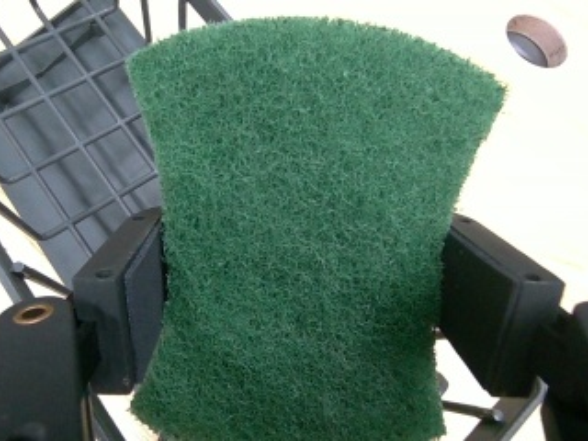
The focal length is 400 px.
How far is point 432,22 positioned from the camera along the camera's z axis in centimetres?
29.1

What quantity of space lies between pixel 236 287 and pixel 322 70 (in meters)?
0.043

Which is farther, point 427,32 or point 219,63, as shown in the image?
point 427,32

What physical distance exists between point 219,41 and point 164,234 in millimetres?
39

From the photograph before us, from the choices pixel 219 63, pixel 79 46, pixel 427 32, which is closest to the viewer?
pixel 219 63

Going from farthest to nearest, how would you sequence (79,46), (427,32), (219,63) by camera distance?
1. (427,32)
2. (79,46)
3. (219,63)

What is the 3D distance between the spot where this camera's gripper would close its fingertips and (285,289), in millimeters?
35

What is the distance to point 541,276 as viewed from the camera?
6.8 cm

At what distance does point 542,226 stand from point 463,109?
0.217m

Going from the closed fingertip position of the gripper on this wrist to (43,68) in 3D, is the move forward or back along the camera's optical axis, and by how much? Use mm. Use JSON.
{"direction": "forward", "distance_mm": 64}

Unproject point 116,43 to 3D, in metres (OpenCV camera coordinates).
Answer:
(-0.081, -0.081, 0.175)

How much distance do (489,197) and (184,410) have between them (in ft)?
0.743

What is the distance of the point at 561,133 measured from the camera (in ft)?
0.936

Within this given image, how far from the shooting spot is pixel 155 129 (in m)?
0.073

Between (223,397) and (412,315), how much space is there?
0.043 metres

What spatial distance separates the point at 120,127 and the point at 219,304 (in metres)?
0.117

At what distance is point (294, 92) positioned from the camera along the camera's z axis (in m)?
0.071

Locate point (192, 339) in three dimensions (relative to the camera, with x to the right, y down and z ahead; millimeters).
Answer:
(-21, 25, 81)

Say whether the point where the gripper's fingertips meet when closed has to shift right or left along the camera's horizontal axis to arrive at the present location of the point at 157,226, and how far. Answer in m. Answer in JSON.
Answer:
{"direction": "left", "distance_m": 0.028}

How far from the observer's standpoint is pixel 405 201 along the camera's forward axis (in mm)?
75

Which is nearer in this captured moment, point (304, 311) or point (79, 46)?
point (304, 311)

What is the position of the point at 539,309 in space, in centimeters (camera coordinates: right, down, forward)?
(4.0, 1.5, 6.8)

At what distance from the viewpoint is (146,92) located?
0.238ft

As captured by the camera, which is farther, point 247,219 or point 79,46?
point 79,46

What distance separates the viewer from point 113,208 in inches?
6.52

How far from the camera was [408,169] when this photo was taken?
74 mm

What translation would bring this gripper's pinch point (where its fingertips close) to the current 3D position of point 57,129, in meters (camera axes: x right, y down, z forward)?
(-0.110, -0.051, 0.064)
